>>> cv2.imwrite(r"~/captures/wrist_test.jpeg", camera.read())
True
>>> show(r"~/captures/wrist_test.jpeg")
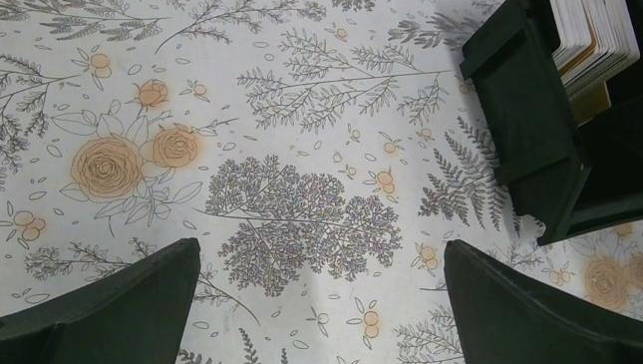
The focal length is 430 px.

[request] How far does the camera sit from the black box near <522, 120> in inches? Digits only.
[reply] 11.7
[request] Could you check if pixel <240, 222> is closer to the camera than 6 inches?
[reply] No
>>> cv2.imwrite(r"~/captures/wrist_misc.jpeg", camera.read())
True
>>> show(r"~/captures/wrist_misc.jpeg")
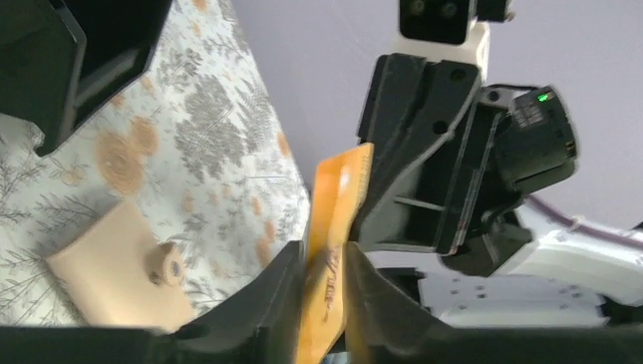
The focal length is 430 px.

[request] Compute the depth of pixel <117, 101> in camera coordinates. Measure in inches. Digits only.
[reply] 12.4
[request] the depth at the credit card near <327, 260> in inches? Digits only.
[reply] 5.3
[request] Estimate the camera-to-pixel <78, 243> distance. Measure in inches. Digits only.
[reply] 8.9
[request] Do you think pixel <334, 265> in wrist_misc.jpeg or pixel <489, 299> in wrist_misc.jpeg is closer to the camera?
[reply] pixel <334, 265> in wrist_misc.jpeg
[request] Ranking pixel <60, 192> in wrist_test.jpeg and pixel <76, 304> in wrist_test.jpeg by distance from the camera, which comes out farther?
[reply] pixel <60, 192> in wrist_test.jpeg
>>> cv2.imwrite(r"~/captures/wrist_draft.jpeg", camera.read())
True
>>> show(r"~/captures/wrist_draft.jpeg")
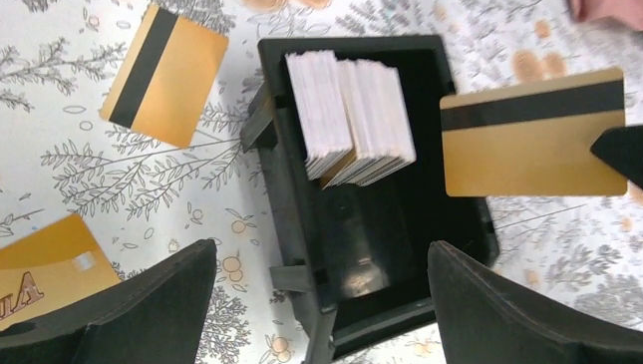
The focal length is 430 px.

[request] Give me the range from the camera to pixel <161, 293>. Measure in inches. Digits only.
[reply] 4.0
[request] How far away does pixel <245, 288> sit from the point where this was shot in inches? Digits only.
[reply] 10.6
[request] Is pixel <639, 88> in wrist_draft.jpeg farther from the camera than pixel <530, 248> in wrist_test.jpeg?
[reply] Yes
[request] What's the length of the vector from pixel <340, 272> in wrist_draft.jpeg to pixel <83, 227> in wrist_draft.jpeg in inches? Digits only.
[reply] 6.3
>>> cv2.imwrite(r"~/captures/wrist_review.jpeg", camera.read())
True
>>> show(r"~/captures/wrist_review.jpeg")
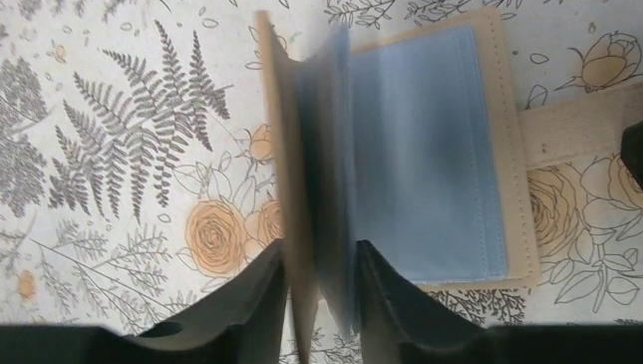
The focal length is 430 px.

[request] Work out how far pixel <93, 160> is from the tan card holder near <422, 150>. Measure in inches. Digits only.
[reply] 7.8
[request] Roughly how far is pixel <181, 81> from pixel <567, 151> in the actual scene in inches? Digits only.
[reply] 7.2
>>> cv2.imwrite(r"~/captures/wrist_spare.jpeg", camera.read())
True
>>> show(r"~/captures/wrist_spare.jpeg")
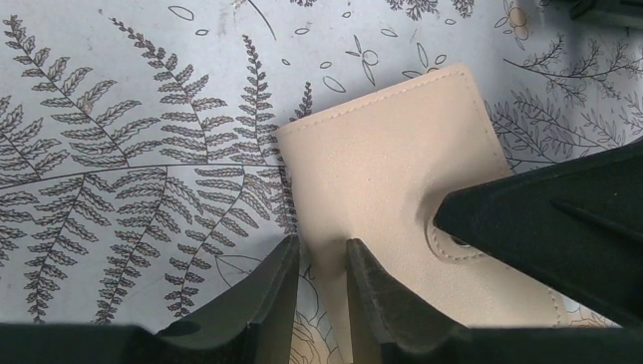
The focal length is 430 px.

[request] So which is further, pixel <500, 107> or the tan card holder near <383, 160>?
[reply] pixel <500, 107>
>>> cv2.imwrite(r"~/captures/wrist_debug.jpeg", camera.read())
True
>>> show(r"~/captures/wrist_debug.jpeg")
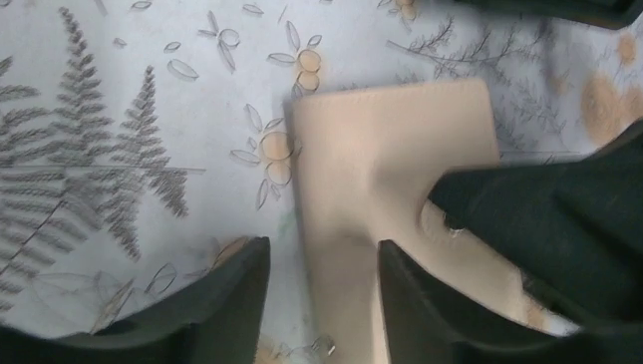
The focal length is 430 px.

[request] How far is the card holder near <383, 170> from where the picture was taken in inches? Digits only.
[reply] 6.2
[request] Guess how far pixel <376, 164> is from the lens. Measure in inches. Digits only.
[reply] 6.1
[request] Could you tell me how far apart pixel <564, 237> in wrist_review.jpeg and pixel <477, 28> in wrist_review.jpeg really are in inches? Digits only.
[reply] 3.3
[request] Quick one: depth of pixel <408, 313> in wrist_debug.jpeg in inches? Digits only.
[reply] 3.8
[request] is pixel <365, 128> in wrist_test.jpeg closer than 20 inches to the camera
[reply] Yes
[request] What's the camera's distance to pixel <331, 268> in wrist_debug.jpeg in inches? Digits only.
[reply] 6.1
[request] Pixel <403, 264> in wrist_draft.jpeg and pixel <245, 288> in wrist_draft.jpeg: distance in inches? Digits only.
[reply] 4.6
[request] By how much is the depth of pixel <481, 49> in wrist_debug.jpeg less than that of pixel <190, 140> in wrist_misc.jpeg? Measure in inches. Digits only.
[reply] 7.4
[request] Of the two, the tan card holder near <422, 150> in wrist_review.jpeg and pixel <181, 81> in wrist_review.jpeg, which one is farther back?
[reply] pixel <181, 81> in wrist_review.jpeg
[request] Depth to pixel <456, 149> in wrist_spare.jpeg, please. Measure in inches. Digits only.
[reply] 6.2
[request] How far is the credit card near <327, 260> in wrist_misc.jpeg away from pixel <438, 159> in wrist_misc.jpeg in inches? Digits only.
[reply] 4.6
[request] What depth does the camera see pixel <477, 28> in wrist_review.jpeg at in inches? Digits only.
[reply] 6.4
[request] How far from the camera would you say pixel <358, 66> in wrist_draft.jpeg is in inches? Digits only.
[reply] 9.0
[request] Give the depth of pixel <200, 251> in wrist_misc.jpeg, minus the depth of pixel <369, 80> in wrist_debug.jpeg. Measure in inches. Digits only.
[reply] 7.3
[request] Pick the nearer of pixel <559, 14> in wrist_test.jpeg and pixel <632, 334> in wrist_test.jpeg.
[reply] pixel <632, 334> in wrist_test.jpeg
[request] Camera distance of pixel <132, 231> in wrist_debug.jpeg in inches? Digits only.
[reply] 5.3
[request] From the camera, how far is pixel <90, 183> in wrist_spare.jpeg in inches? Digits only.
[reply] 5.3
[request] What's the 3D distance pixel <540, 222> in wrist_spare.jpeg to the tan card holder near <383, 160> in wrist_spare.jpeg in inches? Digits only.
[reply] 2.2
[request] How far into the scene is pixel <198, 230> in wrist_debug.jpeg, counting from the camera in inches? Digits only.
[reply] 5.6
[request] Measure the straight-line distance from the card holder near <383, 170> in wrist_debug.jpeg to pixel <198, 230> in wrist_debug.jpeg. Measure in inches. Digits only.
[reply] 2.7
